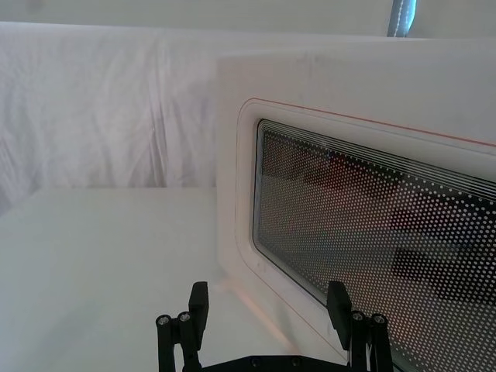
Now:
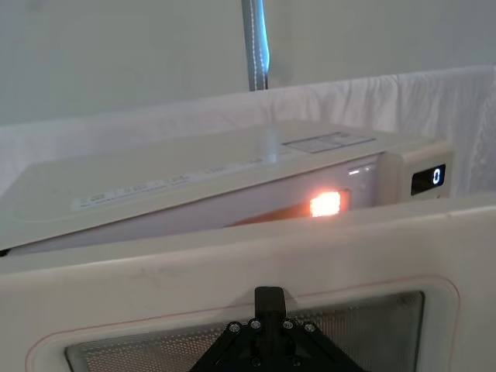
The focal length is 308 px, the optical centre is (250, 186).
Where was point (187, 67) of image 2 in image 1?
[333, 16]
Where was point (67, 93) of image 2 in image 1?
[230, 23]
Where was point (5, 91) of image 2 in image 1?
[188, 14]
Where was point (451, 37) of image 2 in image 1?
out of view
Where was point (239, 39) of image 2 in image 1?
out of view
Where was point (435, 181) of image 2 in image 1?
out of view
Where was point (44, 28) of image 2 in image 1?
out of view
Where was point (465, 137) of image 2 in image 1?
out of view
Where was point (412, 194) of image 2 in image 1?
out of view
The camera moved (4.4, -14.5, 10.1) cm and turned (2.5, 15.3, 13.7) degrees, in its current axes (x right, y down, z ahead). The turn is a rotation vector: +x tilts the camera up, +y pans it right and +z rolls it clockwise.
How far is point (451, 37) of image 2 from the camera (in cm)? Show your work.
Match in image 1: out of view, so can't triangulate
Depth by eye ≈ 112.1 cm
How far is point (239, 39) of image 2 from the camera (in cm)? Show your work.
Match in image 1: out of view, so can't triangulate
Depth by eye ≈ 80.3 cm
